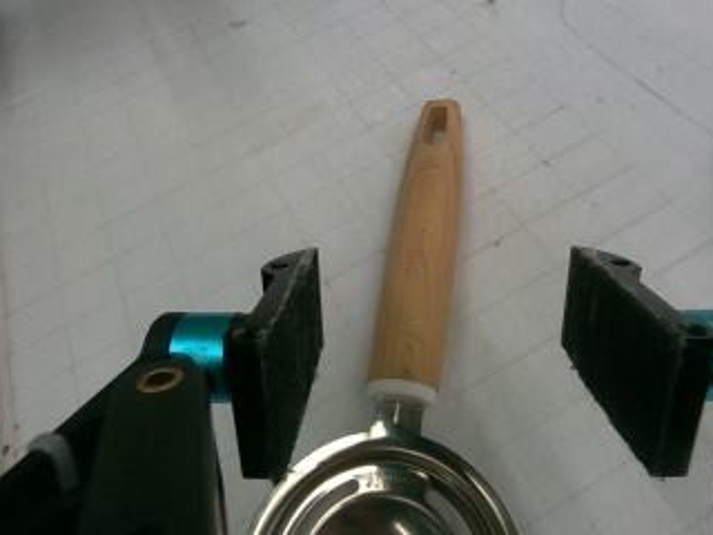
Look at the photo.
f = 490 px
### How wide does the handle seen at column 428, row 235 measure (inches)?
Maybe 0.9 in.

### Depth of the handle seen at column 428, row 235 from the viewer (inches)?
Somewhere near 6.2 in.

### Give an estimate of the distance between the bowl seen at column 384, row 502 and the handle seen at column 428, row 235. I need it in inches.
Around 3.1 in.

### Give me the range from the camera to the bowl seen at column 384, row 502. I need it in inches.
It's about 4.5 in away.

